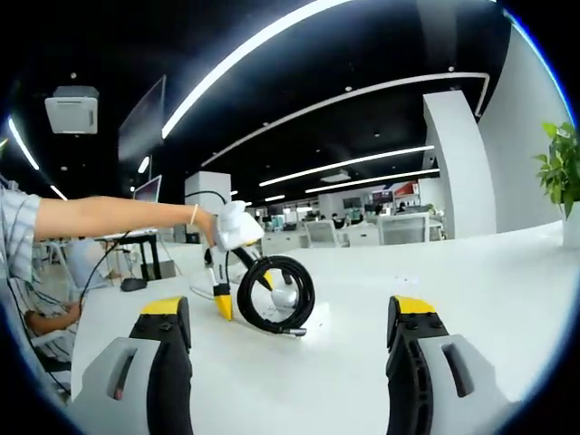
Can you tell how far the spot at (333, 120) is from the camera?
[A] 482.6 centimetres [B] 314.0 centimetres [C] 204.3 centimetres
B
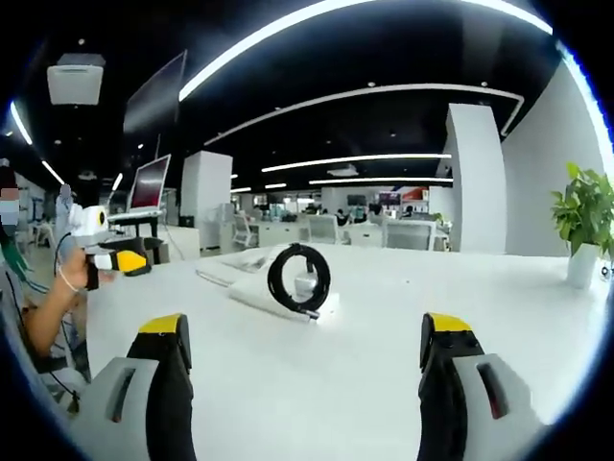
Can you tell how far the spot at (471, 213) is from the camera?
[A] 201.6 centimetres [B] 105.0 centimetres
A
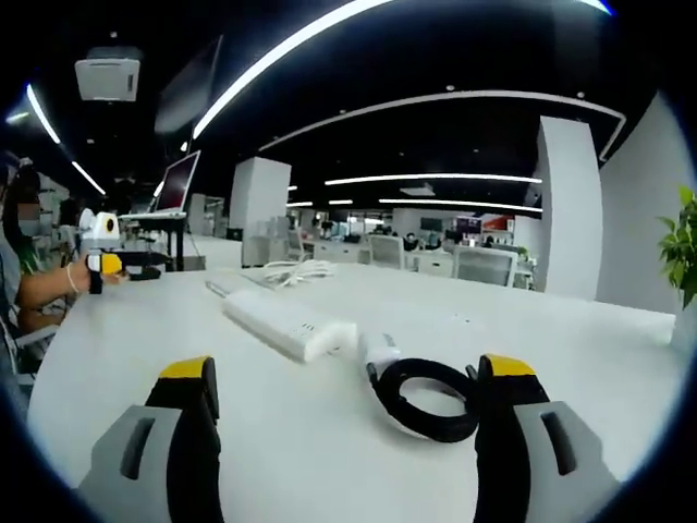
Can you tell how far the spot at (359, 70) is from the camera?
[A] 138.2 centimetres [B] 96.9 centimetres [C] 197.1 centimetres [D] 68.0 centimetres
C
